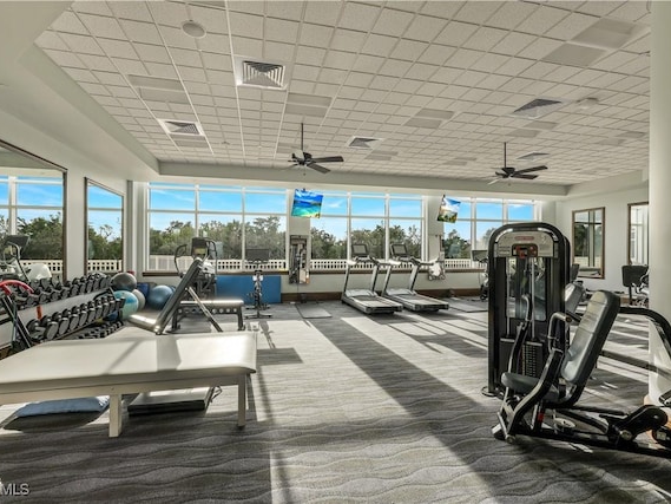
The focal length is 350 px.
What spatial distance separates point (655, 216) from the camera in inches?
101

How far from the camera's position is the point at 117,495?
1.90m

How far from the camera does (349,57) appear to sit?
3.79 metres

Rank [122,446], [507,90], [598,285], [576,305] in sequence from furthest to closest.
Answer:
[598,285] → [507,90] → [576,305] → [122,446]

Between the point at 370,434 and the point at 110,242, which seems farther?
the point at 110,242

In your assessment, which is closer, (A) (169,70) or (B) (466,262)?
(A) (169,70)

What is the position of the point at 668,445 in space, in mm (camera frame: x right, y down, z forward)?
(2137, 1246, 2300)

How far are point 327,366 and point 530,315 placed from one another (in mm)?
2221

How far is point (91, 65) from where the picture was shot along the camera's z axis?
3850 millimetres

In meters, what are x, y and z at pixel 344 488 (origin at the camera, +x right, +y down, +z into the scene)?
(0.05, 1.36, 2.00)

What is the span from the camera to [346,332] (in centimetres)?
597

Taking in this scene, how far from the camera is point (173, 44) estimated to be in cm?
350

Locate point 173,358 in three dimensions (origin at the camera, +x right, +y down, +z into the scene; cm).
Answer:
(-132, 86, 279)

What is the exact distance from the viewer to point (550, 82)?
443cm

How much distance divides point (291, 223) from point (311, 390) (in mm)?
7107

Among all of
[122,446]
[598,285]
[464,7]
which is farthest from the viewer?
[598,285]

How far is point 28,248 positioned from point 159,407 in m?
3.68

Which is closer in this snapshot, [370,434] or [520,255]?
[370,434]

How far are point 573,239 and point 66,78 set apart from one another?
13541 millimetres

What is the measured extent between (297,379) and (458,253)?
9438 millimetres

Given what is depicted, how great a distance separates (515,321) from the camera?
136 inches

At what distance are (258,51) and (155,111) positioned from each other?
2.51 meters

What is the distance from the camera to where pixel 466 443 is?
2.51 metres
